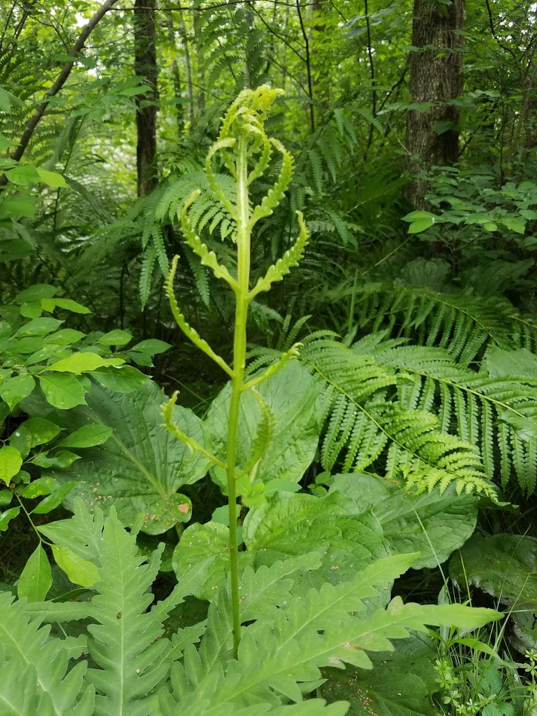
- Need to know how long the green fern stem at x=237, y=369 is before moving on. (in inches) A rough figure will do.
- I'd put the green fern stem at x=237, y=369 at 18 inches.
